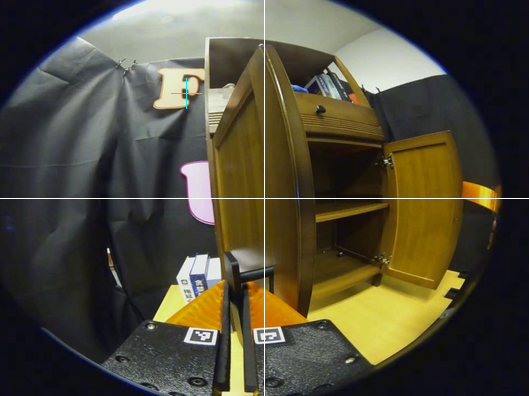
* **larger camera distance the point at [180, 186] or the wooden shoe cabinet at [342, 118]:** point at [180, 186]
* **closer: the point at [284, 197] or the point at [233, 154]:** point at [284, 197]
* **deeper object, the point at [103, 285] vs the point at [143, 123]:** point at [143, 123]
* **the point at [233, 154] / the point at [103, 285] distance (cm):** 62.5
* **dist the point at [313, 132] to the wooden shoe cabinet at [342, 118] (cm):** 12.6
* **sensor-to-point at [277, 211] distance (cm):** 13.2
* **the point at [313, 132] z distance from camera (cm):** 37.4
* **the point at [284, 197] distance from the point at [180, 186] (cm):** 63.2
